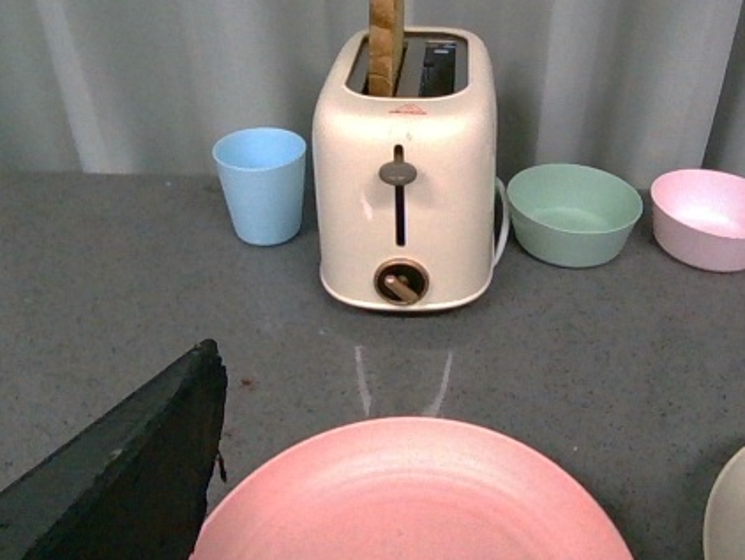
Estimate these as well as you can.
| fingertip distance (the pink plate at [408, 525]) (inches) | 13.0 |
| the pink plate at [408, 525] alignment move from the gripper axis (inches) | 1.2 to the left and 10.9 down |
